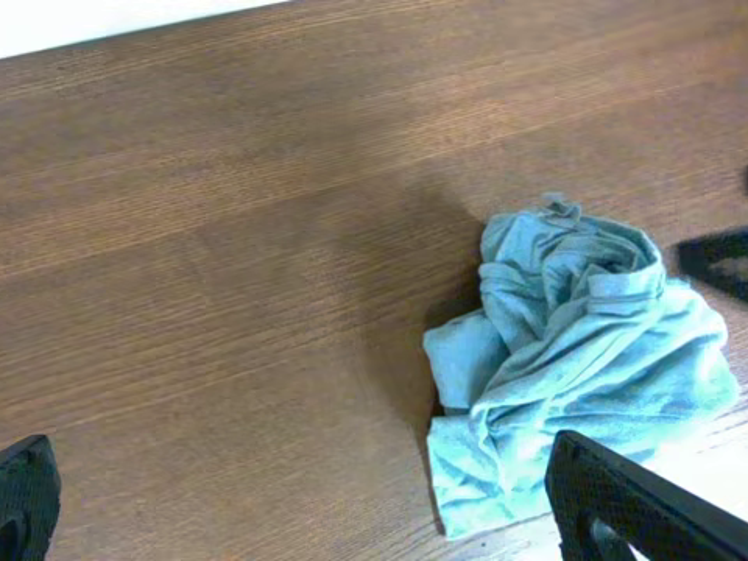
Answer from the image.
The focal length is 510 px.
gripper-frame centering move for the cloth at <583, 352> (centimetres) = 15 right / 9 down
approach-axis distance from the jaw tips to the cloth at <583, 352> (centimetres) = 16
